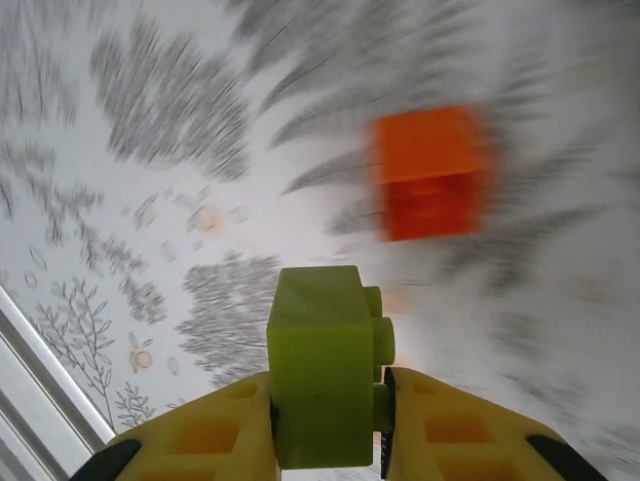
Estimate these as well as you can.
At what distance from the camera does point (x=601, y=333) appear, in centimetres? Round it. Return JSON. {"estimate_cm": 14}
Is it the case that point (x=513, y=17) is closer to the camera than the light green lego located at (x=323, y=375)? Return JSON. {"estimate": false}
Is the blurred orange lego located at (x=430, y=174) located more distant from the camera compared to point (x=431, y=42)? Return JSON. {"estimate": false}
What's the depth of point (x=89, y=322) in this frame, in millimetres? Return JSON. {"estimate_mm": 180}
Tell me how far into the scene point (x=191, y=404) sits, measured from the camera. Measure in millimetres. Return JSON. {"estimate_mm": 75}
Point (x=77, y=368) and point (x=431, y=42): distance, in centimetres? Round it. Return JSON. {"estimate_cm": 20}
